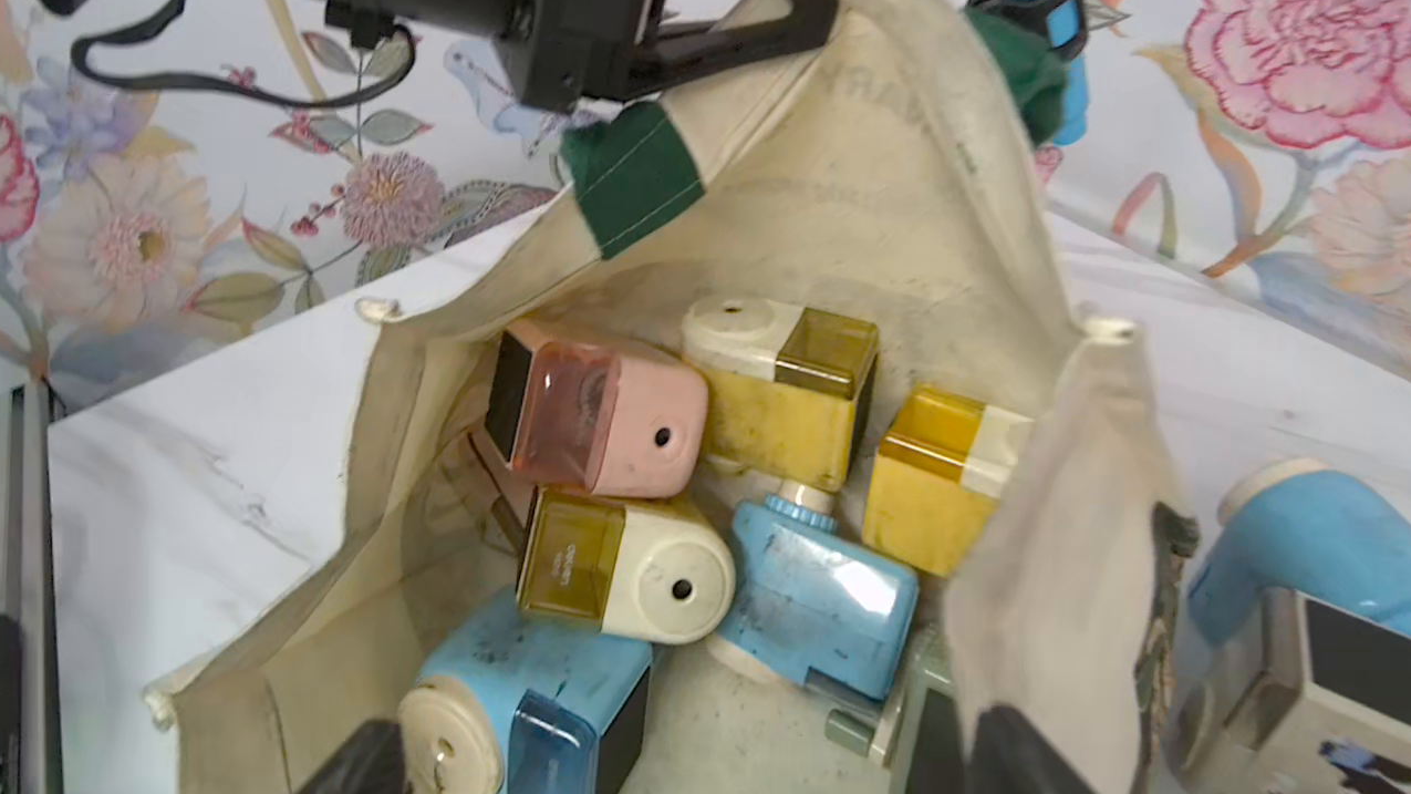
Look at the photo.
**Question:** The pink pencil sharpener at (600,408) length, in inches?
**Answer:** 3.6 in.

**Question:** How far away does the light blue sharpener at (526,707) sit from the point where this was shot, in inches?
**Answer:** 11.1 in.

